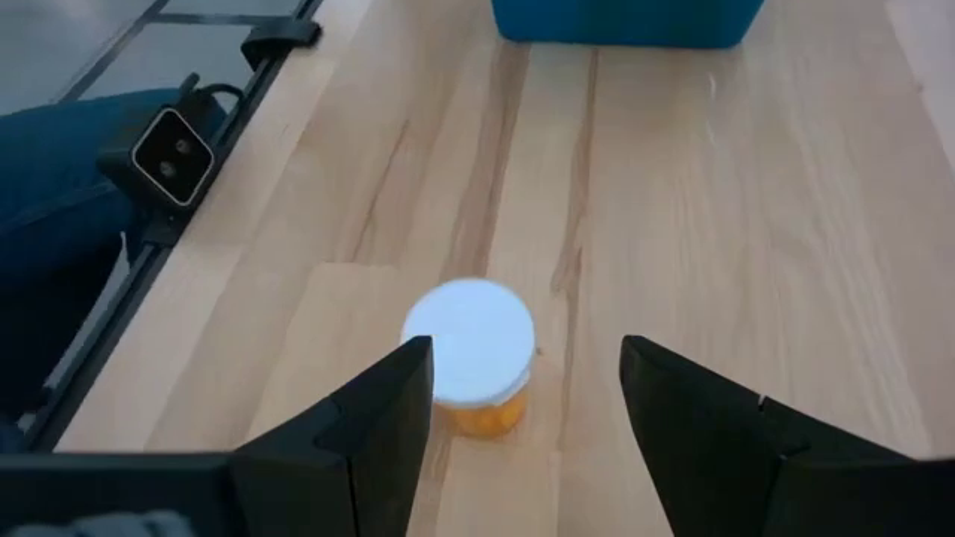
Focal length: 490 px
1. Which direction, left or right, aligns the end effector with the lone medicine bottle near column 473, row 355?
left
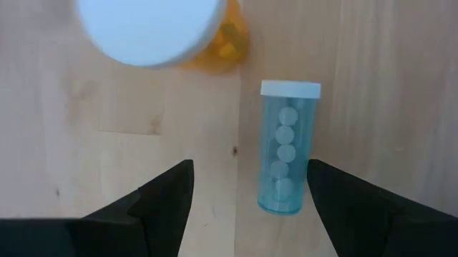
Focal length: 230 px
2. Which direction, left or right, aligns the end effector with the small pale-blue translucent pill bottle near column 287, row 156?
right
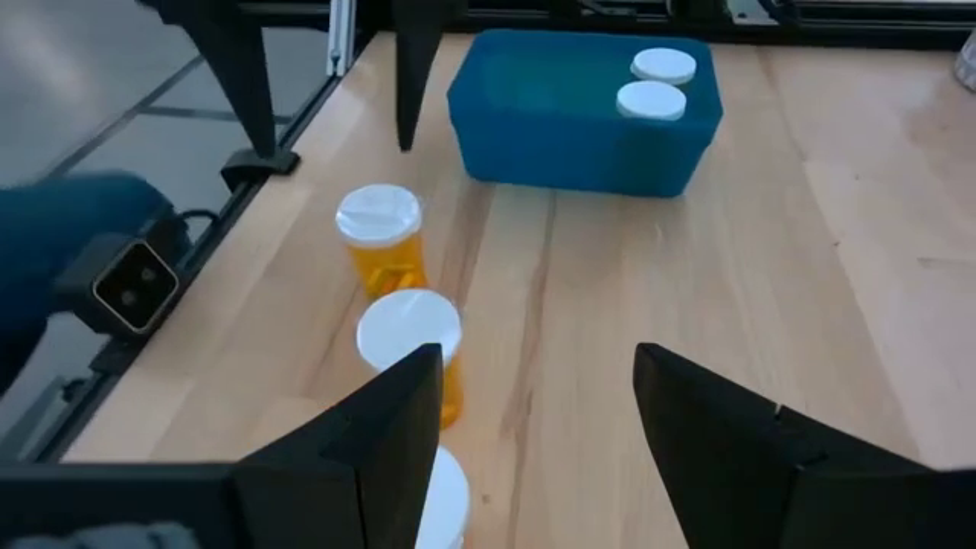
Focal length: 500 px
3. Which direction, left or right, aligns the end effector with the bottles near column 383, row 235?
left
